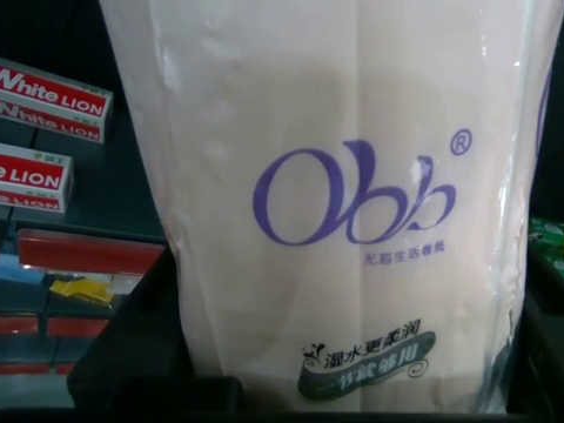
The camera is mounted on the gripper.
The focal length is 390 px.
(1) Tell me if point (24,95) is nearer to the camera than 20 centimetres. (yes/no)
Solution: No.
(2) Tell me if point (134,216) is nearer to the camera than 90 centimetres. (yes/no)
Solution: Yes.
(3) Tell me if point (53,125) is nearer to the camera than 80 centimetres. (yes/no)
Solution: Yes.
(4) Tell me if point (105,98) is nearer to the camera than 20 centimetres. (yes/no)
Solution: No.
